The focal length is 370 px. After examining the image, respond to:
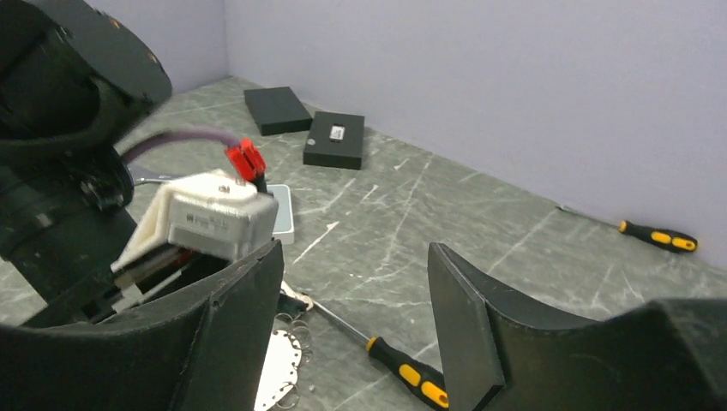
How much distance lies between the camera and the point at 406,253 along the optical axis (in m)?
0.501

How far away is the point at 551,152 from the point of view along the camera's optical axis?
0.604 meters

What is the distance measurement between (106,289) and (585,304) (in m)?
0.500

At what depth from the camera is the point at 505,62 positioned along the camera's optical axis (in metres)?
0.574

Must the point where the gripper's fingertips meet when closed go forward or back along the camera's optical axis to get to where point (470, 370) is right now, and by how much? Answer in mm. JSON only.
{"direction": "back", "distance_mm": 59}

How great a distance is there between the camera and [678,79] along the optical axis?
1.552 feet

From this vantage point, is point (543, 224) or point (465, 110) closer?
point (543, 224)

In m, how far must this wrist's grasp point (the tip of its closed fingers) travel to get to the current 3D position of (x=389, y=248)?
0.360

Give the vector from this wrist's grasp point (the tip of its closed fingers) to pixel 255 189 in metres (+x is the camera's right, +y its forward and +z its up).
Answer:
(-0.051, 0.034, 0.026)

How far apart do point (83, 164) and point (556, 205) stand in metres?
0.635

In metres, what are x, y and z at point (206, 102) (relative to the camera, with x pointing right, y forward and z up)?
(-0.344, 0.776, 0.213)

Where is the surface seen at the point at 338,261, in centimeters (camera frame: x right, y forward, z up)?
(-4.1, 47.7, -7.4)

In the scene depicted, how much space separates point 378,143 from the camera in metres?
0.722

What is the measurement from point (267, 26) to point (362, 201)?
0.476 m

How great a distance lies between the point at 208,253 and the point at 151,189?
450 millimetres

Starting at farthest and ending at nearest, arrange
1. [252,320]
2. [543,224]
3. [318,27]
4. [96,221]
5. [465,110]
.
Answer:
[318,27] → [465,110] → [543,224] → [96,221] → [252,320]

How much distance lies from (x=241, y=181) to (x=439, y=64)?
0.530 metres

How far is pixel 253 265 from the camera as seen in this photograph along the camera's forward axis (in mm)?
115

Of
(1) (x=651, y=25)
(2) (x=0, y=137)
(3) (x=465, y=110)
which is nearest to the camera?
(2) (x=0, y=137)

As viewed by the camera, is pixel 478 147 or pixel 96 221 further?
pixel 478 147

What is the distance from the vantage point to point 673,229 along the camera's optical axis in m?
0.564

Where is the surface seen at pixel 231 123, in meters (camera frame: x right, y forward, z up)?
(-0.268, 0.720, 0.155)

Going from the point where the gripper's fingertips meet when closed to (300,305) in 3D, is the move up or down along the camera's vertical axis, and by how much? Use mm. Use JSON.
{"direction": "down", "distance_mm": 95}

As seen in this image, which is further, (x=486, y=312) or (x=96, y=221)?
(x=96, y=221)

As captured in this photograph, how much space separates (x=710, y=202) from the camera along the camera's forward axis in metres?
0.521

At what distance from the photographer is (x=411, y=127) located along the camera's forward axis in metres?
0.721

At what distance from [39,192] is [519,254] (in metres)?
0.513
